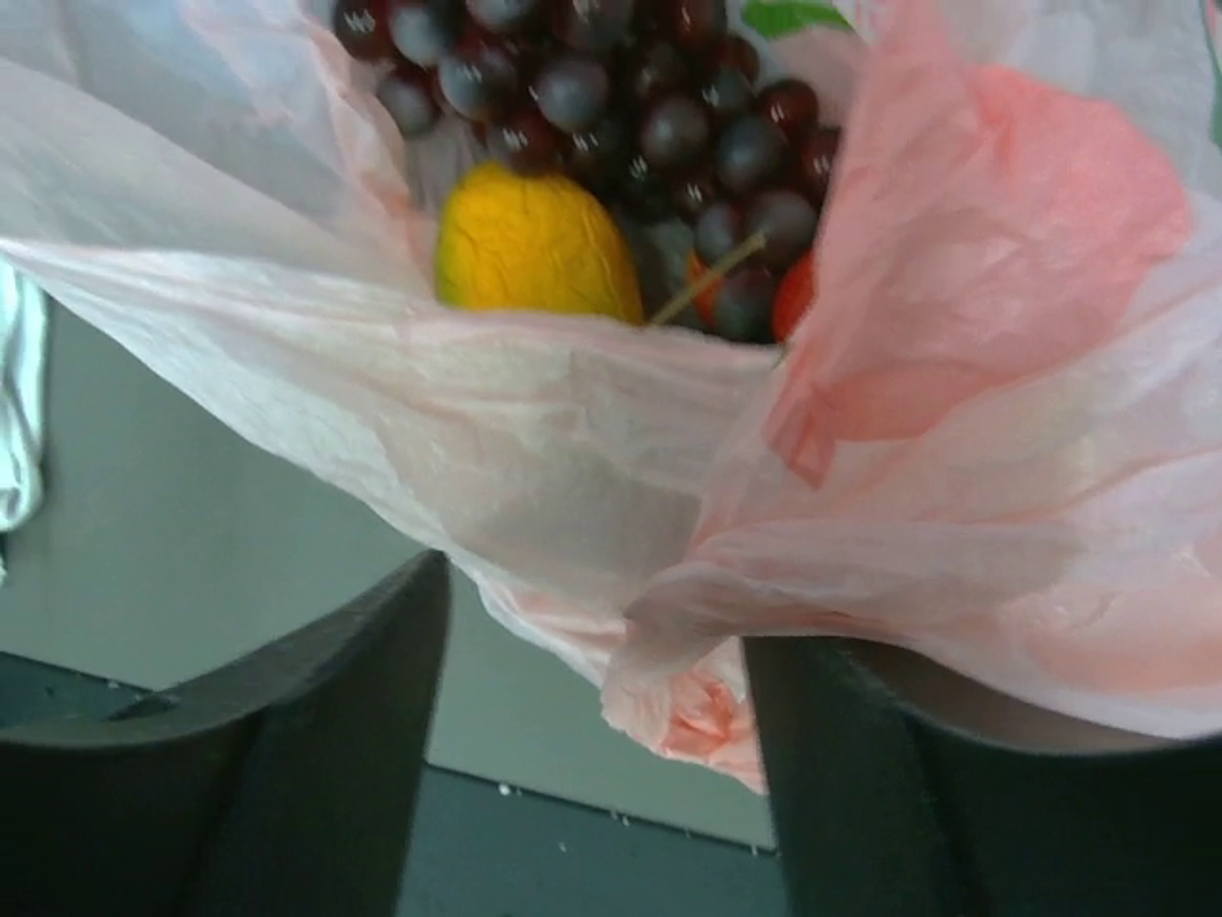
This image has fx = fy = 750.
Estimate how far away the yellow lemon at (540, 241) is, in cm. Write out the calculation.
True size ≈ 5.7 cm
Opposite edges: (439, 232), (628, 249)
Size in the image = √((628 − 439)² + (249 − 232)²) = 190 px
Distance from the camera = focal length × true size / size in the image = 750 × 5.7 / 190 = 22.5 cm
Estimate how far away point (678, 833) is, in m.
0.29
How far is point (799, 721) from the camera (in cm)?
10.2
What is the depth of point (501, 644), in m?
0.30
